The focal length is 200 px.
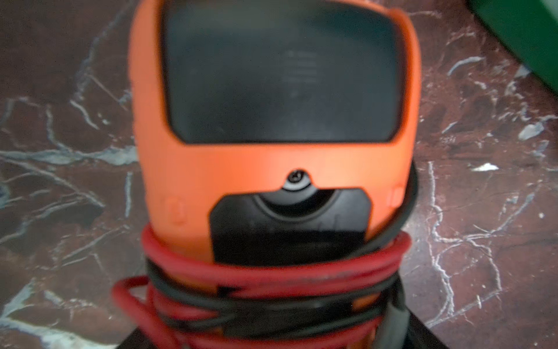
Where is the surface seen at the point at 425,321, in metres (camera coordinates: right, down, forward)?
(0.091, 0.086, 0.121)

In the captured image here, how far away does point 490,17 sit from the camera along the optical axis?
0.084 meters

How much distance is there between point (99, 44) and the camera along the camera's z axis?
0.084m

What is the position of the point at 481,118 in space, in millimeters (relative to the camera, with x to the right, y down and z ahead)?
(103, -26, 99)

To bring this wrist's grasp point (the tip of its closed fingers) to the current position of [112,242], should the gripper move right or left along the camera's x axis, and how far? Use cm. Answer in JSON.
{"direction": "left", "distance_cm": 8.6}

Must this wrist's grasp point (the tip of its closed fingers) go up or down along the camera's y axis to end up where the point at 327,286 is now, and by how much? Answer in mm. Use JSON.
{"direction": "up", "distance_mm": 22}

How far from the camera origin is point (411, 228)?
4.27 inches

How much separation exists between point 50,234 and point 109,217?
3.1cm

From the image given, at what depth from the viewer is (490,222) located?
0.362ft

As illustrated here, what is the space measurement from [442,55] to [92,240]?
0.192 m

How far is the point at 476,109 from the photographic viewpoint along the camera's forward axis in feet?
0.321

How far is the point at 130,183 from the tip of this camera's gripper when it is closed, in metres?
0.086

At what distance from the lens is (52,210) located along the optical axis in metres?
0.096

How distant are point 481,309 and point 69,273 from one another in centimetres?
23.9

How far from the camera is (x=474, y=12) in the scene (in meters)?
0.089

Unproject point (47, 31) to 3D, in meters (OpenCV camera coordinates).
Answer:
(-0.097, -0.056, 0.082)

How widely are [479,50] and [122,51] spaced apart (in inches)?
6.43

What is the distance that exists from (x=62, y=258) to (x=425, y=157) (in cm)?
19.4

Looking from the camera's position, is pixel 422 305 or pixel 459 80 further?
pixel 422 305

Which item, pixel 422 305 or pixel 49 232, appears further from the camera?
pixel 422 305

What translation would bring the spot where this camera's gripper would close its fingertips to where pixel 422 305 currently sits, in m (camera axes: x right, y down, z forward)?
(0.088, 0.025, 0.023)

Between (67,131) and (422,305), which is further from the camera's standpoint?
(422,305)

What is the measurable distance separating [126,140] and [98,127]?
0.013 meters

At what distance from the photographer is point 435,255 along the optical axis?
0.369ft

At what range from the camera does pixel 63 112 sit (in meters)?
0.088
